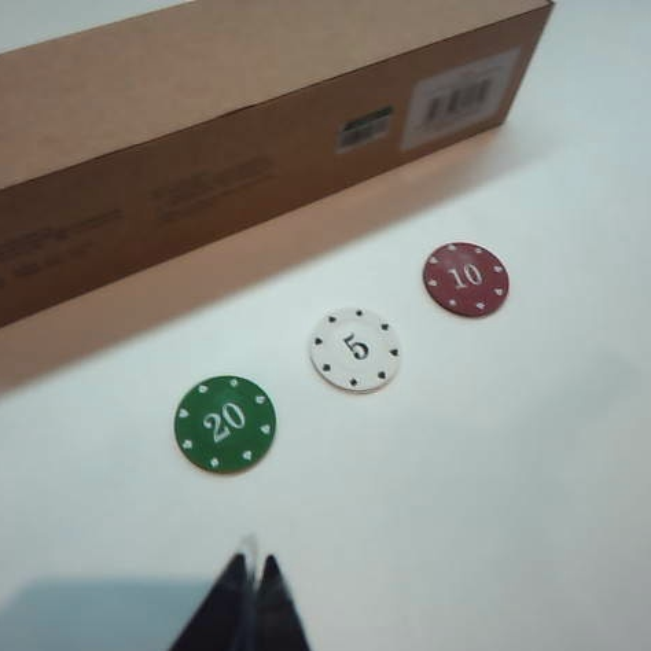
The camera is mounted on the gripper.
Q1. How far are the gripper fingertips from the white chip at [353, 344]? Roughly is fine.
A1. 17 cm

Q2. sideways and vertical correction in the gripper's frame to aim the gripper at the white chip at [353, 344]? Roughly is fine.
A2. Right: 2 cm / down: 5 cm

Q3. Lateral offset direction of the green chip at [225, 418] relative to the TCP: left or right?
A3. Left

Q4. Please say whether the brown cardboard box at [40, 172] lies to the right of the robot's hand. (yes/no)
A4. No

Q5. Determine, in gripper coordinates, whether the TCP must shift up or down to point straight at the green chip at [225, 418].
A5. Down

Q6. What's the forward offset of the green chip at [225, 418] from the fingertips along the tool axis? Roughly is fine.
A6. 13 cm

